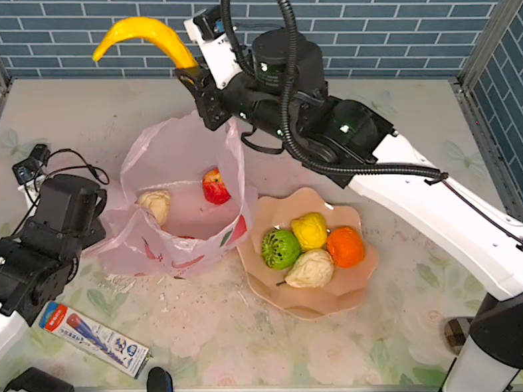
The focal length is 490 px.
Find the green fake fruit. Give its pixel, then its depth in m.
(281, 250), 0.869 m
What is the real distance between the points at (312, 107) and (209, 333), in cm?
51.6
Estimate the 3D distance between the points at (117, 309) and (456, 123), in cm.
87.5
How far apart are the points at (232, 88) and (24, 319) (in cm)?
33.5
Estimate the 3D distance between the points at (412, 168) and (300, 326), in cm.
48.3
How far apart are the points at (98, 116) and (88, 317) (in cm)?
47.4
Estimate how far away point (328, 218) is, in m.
0.95
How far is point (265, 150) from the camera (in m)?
0.58
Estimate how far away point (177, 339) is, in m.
0.84
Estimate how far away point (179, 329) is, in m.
0.85
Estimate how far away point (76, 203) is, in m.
0.57
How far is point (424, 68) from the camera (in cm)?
126.4
